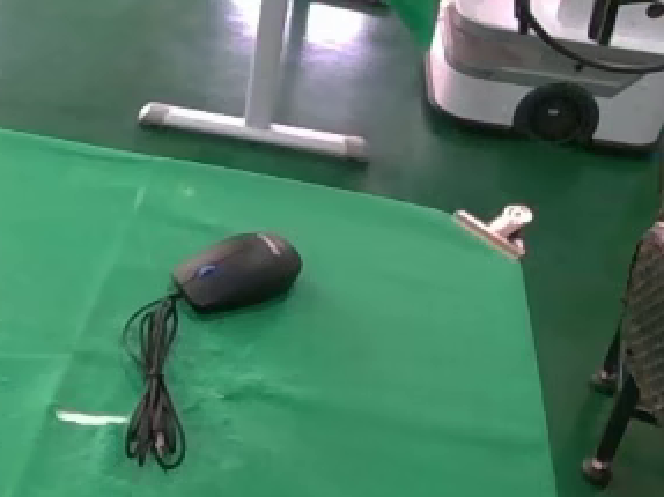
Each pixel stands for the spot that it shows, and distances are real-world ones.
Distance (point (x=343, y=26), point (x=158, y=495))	246 centimetres
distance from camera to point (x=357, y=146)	236 centimetres
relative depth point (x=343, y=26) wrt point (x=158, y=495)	232 centimetres
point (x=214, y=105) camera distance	241 centimetres
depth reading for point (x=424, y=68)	280 centimetres
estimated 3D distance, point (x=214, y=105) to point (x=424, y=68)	68 centimetres
